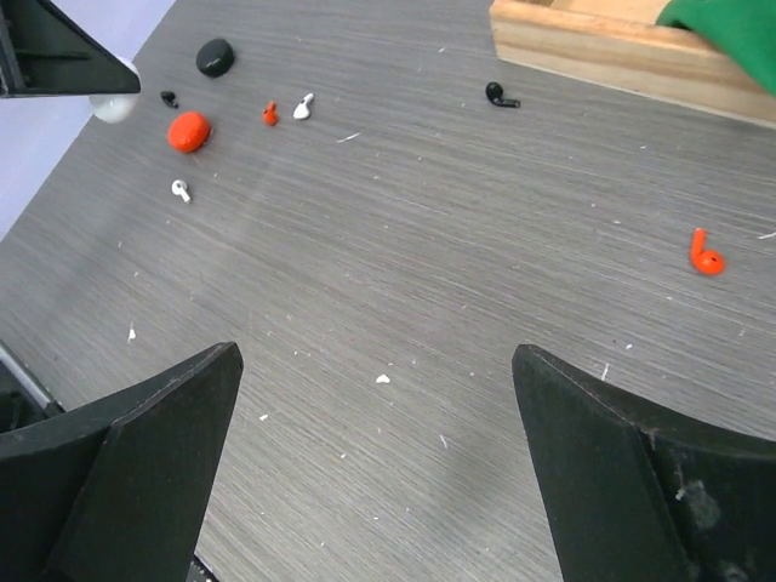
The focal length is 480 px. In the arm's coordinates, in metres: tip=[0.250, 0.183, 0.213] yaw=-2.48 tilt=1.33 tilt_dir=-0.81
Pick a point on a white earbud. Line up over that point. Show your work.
White earbud: pixel (303, 109)
Going straight down, the gripper lands at: (484, 440)
Offset right in the image ≈ -0.150 m
Offset up in the image ≈ 0.331 m
Image right, in the arm's axes = (cos(yaw), sin(yaw)) = (cos(-2.48), sin(-2.48)) = (-0.789, -0.614)
Image up, in the arm's axes = (-sin(yaw), cos(yaw)) = (0.614, -0.789)
Move = offset right × image right + offset up × image up = -0.150 × (-0.789, -0.614) + 0.331 × (0.614, -0.789) = (0.322, -0.169) m
Goal = tip + move = (0.250, 0.183) + (0.322, -0.169) = (0.572, 0.014) m
Length of the move = √(0.322² + (-0.169)²) = 0.364 m
Already lined up (within 0.02 m)? 0.364 ≥ 0.02, so no
